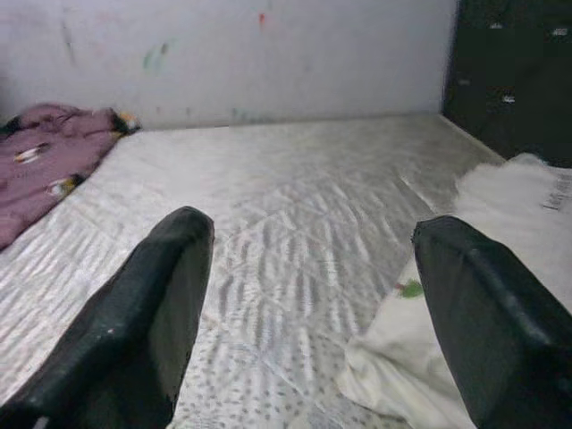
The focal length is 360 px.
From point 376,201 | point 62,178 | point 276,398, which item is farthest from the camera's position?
point 62,178

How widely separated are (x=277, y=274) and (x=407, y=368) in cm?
29.7

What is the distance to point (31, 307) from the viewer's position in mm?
658

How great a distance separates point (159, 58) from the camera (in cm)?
134.5

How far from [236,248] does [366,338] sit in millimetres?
360

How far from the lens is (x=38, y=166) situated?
1.12m

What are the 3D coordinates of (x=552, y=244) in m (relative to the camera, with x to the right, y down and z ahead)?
(0.338, 0.040, 0.460)

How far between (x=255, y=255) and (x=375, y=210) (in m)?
0.31

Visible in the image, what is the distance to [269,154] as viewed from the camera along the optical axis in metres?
1.18

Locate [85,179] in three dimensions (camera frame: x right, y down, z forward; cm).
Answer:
(-61.0, -10.1, 110.1)

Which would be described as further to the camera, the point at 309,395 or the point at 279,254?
the point at 279,254

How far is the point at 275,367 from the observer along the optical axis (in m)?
0.51

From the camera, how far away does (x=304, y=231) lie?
800 millimetres

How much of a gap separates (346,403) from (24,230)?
2.761 ft

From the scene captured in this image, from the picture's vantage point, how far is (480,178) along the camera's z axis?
70.6cm

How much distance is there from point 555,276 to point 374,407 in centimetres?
26.5

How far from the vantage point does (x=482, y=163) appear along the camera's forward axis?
1.04m

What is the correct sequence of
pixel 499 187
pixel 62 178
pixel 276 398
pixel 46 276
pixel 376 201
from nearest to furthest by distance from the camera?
pixel 276 398, pixel 499 187, pixel 46 276, pixel 376 201, pixel 62 178

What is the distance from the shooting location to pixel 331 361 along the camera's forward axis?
0.52 m

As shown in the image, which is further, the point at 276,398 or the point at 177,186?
the point at 177,186

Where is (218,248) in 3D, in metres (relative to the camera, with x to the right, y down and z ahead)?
(-0.142, 0.077, 0.763)

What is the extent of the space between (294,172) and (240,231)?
0.31 metres

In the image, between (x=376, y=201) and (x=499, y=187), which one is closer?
(x=499, y=187)
